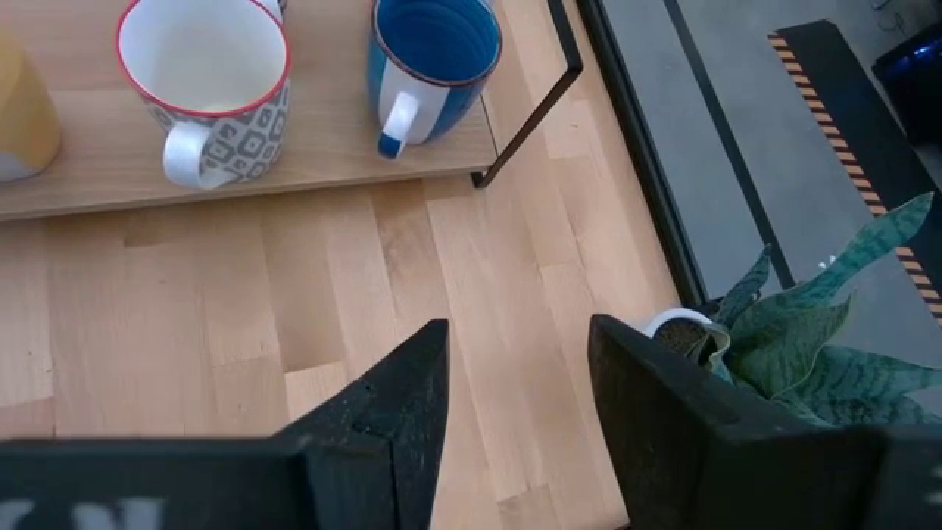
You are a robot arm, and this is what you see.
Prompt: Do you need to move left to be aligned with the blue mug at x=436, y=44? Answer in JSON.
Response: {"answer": true}

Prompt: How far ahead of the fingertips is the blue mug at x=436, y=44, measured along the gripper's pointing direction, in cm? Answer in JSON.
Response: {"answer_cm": 28.7}

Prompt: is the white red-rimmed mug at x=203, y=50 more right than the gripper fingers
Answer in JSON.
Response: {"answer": false}

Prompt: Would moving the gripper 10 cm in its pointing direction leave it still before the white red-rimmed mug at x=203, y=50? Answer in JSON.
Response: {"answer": true}

